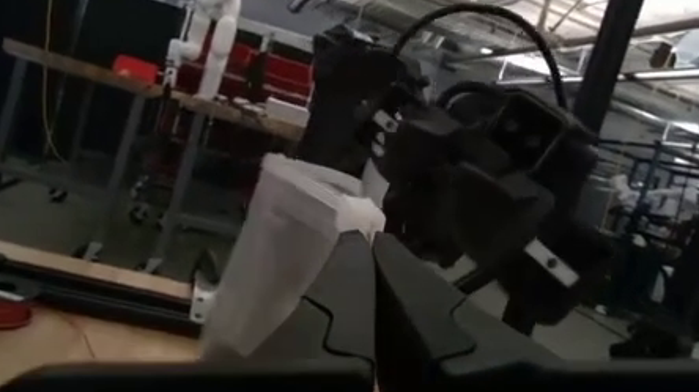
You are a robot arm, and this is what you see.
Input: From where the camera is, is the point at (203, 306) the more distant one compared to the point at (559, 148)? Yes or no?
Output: Yes.
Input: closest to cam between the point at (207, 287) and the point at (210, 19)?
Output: The point at (207, 287).
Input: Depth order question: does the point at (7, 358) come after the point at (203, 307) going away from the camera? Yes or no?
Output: No.
